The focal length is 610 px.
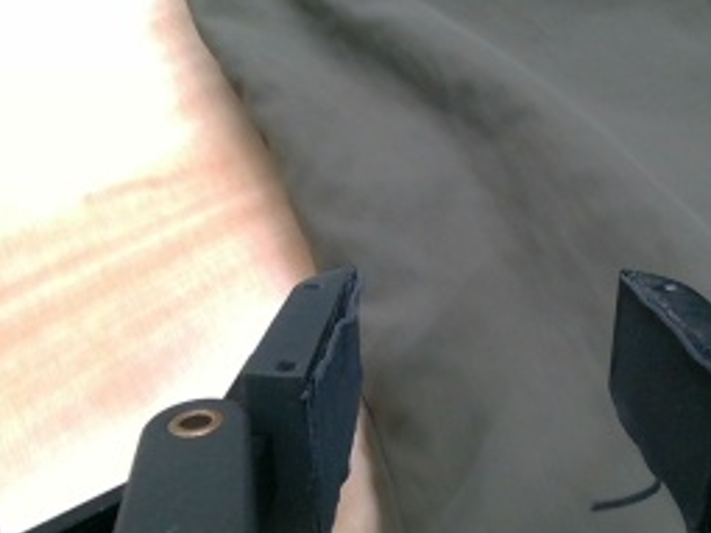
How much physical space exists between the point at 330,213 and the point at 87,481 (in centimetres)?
8.1

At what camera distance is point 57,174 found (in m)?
0.166

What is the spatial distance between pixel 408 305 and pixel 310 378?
0.254ft

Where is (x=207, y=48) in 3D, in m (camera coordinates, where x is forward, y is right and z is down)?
(0.194, -0.044, -0.066)

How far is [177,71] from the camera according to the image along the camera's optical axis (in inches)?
7.38

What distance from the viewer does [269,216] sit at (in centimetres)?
16.7

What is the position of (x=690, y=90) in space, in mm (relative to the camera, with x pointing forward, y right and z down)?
(208, 122, -64)

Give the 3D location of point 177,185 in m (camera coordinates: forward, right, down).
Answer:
(0.168, -0.046, -0.021)

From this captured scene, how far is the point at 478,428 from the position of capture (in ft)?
0.437

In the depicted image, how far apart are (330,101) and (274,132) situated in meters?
0.020

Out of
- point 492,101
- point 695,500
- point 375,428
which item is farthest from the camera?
point 492,101

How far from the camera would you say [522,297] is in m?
0.158

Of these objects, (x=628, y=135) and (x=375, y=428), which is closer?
(x=375, y=428)

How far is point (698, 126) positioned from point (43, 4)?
8.43 inches

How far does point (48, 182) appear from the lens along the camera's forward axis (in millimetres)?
165

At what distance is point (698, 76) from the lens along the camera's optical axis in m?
0.211

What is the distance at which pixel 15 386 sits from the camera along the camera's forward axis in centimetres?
13.7

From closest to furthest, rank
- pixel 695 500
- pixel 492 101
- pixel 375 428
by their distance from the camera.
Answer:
pixel 695 500, pixel 375 428, pixel 492 101

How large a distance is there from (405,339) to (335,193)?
0.046m

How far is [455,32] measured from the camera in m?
0.191

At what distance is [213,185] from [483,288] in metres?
0.078

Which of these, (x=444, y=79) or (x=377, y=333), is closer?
(x=377, y=333)
